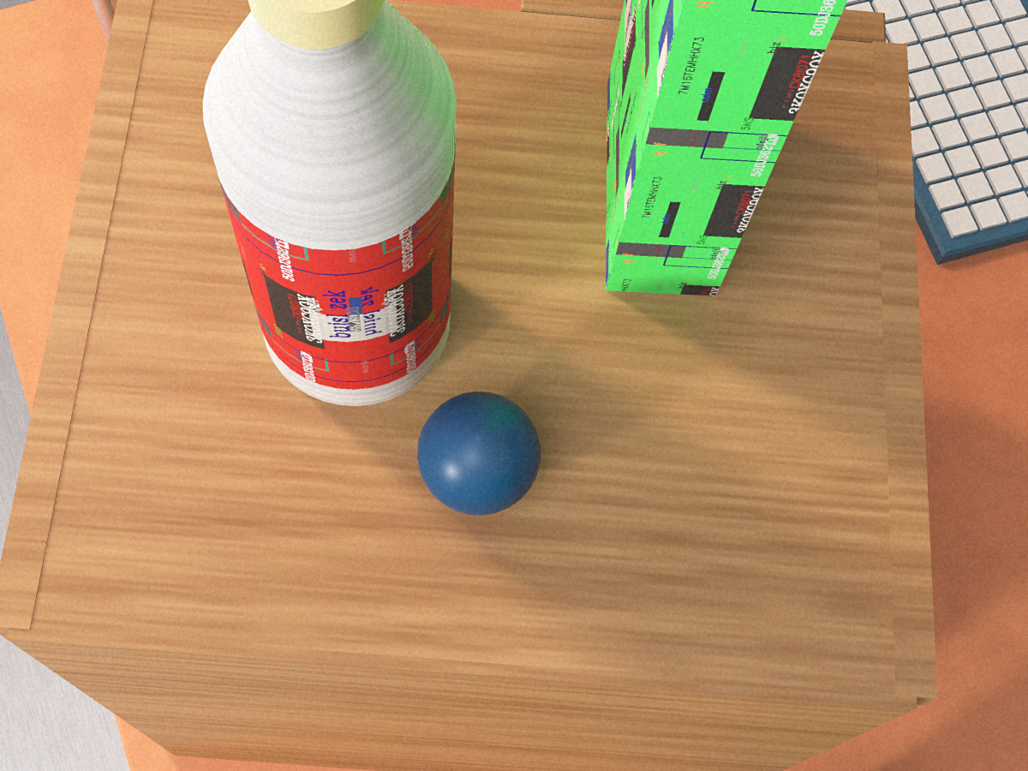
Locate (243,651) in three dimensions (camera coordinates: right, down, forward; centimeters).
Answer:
(-8.3, 8.2, 42.6)

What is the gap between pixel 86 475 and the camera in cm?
44.4

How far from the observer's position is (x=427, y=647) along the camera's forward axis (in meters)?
0.430

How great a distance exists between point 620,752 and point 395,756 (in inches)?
4.69

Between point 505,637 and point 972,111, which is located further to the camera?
point 972,111

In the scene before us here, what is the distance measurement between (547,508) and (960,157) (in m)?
0.501

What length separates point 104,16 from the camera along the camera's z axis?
2.292 feet

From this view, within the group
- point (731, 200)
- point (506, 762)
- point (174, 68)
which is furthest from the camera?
point (506, 762)

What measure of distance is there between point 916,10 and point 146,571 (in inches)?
25.47

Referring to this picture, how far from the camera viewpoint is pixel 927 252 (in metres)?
0.833

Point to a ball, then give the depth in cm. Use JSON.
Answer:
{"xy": [479, 453], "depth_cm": 41.4}

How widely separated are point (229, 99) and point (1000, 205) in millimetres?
618

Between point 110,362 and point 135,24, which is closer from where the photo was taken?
point 110,362

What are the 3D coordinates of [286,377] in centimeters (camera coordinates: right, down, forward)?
(-7.5, -0.3, 45.9)

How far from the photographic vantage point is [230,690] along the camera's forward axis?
1.609 ft

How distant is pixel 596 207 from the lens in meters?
0.490

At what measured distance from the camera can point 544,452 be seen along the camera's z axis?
45.6 cm

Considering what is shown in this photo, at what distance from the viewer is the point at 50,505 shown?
0.439 metres
